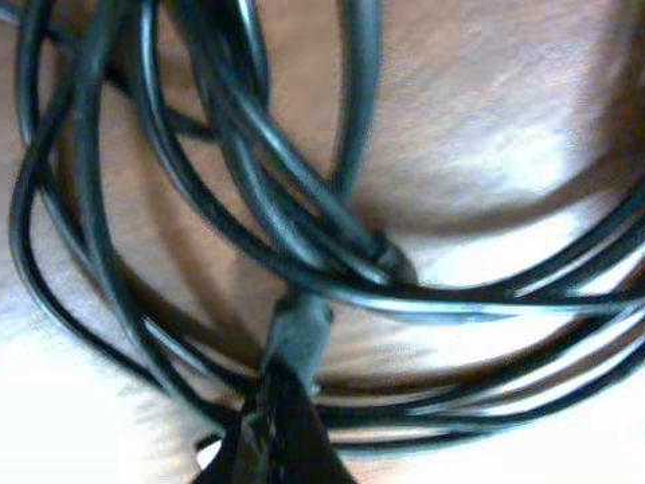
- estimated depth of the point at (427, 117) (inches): 3.3
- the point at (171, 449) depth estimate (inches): 4.3
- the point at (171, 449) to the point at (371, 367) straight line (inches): 2.2
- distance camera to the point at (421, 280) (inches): 3.8
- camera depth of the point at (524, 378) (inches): 4.4
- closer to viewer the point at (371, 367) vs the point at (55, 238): point at (55, 238)
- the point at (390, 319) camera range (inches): 3.9
